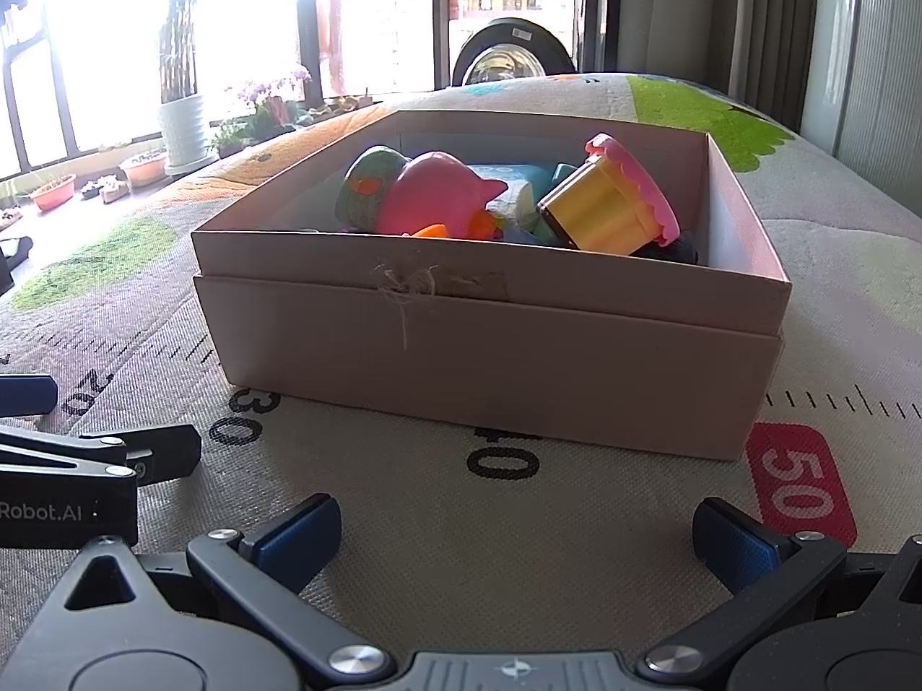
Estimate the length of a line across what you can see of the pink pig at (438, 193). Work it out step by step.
Physical span ≈ 4.5 cm
Edge pixels: (387, 191), (495, 197)
Span in the image = √((495 - 387)² + (197 - 191)²) = 108 px
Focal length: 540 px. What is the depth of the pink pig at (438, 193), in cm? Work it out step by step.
Distance = focal length · physical span / span in the image = 540 · 4.5 / 108 = 22.5 cm
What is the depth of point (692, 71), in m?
0.694
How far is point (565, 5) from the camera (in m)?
2.038
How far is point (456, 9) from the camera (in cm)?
211.4
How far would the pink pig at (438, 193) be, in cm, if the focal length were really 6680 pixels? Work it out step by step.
Distance = focal length · physical span / span in the image = 6680 · 4.5 / 108 = 278.3 cm
